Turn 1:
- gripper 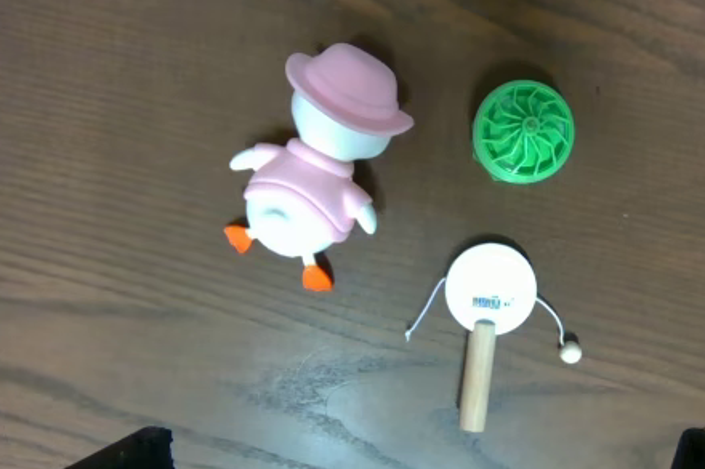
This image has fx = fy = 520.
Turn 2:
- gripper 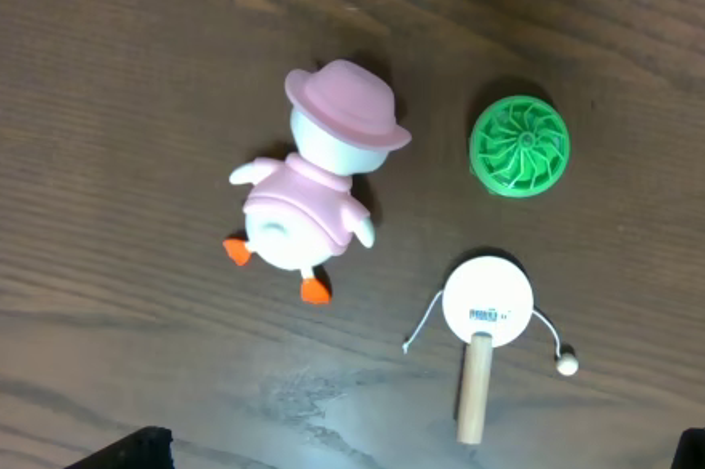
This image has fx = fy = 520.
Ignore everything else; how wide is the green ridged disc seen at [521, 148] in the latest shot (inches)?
Approx. 2.0 inches.
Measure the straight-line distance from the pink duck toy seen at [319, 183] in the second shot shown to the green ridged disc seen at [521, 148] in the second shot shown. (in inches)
Approx. 4.0 inches.
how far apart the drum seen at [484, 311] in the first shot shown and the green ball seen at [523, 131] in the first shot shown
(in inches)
Approx. 3.7 inches.
